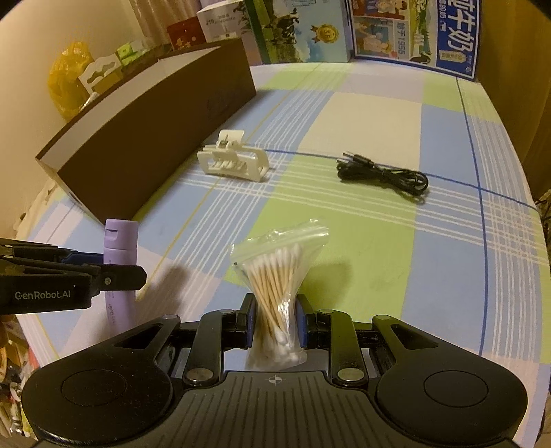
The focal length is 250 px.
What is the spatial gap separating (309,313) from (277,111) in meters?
0.345

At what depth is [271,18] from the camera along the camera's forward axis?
0.397m

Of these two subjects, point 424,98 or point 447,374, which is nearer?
point 447,374

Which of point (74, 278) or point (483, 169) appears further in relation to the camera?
point (483, 169)

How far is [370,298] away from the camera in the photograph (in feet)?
0.596

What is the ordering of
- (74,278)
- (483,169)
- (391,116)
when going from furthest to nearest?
(391,116) → (483,169) → (74,278)

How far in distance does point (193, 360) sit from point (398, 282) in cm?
17.0

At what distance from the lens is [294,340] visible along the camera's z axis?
11.9cm

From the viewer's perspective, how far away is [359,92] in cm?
35.6

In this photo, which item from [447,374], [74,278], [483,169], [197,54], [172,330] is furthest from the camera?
[197,54]

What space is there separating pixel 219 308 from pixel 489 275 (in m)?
0.234

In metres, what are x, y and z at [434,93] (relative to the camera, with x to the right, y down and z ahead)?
(0.272, -0.247, 0.327)

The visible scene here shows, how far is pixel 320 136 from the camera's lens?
304 mm

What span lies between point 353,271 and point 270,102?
323mm

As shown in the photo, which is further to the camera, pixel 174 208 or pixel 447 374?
pixel 174 208

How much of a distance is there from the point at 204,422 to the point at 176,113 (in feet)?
1.122

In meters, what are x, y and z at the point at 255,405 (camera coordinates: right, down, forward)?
(-0.004, 0.036, 0.047)

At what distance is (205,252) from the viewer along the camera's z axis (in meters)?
0.238

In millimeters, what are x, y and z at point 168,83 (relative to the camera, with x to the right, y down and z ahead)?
(-134, -193, 261)

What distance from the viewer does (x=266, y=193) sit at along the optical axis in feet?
0.873

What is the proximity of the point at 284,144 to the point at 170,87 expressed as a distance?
167 mm

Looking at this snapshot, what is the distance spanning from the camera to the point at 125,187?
26.9 centimetres

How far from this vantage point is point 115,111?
0.402m
